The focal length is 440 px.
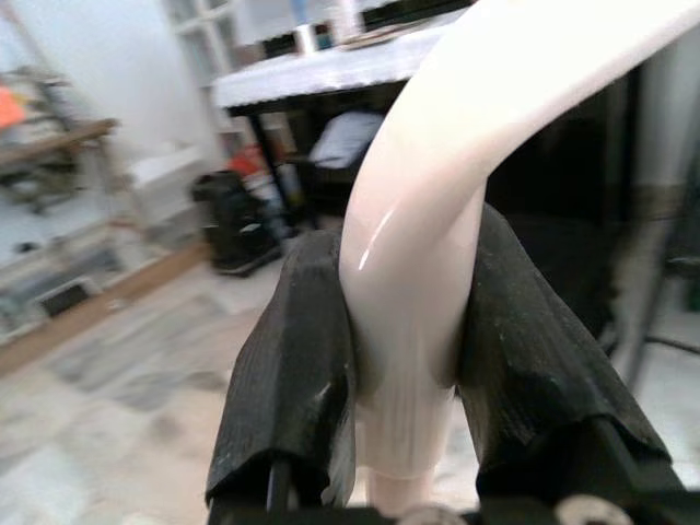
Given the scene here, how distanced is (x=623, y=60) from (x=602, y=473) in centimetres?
7.1

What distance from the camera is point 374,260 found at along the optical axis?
0.061 meters

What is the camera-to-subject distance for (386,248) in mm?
61

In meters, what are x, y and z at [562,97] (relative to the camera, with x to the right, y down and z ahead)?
(0.038, -0.028, 0.080)

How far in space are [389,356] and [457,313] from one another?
0.041 ft

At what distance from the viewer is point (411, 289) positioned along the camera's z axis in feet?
0.207

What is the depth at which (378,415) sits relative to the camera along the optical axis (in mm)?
80

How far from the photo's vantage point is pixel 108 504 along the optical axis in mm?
972

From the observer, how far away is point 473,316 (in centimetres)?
6.9

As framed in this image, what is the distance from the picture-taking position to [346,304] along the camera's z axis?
6.7 cm

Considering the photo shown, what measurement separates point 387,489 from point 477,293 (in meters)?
0.060

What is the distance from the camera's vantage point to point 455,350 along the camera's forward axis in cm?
7.6

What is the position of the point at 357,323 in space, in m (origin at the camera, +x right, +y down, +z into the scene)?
(0.001, 0.011, 0.067)

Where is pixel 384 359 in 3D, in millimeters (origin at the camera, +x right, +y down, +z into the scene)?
(5, 17, 70)

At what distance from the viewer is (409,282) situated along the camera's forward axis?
0.205 ft
